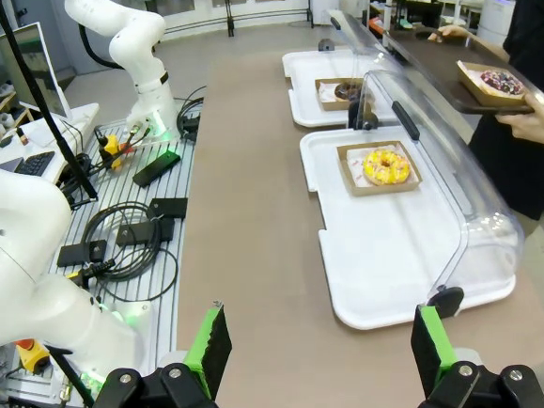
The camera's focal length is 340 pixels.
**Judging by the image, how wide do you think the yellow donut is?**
Approx. 91 mm.

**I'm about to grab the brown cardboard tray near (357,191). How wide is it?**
Approx. 150 mm.

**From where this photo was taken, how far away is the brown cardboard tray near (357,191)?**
Approx. 633 mm.

